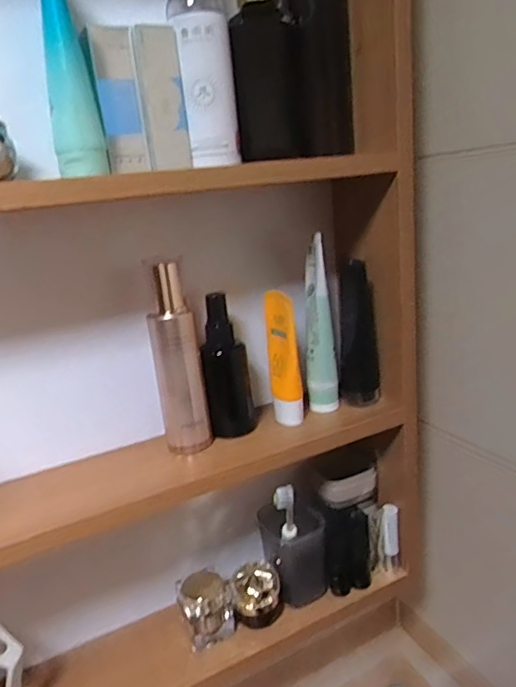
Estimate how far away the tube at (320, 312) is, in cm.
50.8
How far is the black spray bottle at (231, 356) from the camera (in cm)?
48.3
